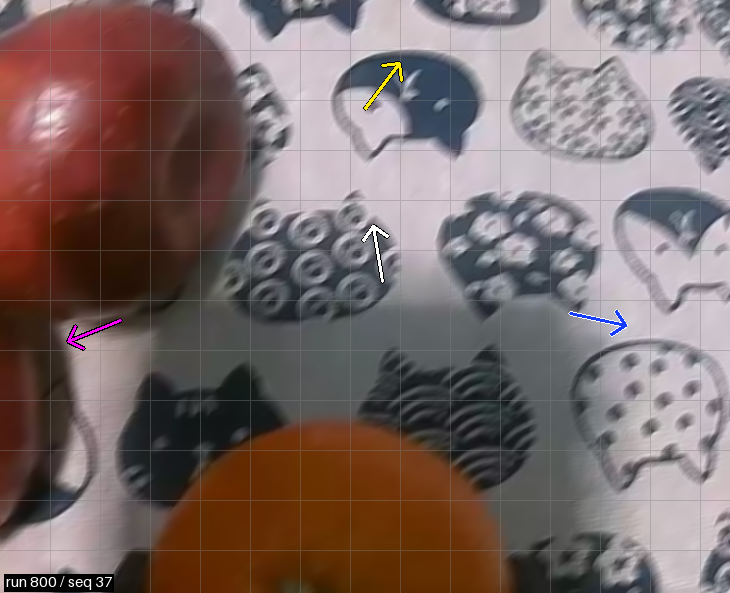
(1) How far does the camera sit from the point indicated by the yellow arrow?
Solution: Looking through the camera, the point indicated by the yellow arrow is about 0.175 meters away.
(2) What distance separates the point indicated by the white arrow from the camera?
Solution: The scene depth at the point indicated by the white arrow is 0.161 meters.
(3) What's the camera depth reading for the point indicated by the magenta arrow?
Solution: Measured from the camera, the point indicated by the magenta arrow is 0.148 meters away.
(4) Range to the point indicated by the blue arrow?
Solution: The photo places the point indicated by the blue arrow at a depth of 0.152 meters.
